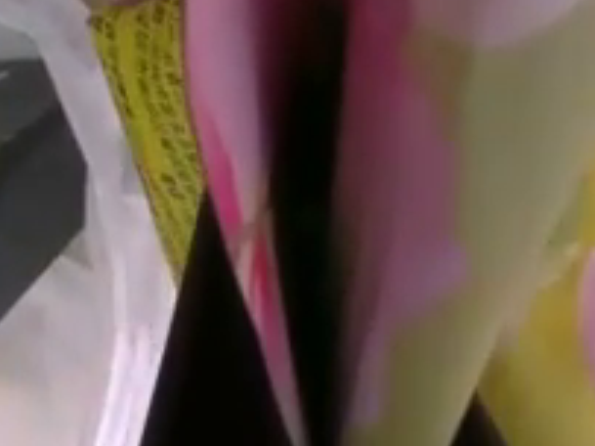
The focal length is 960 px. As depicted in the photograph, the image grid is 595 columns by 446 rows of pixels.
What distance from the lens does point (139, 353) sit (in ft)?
0.82

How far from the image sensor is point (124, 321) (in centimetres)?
23.1

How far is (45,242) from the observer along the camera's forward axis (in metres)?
0.24

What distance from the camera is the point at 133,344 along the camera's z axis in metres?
0.24

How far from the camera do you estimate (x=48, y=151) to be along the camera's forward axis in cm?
24.6
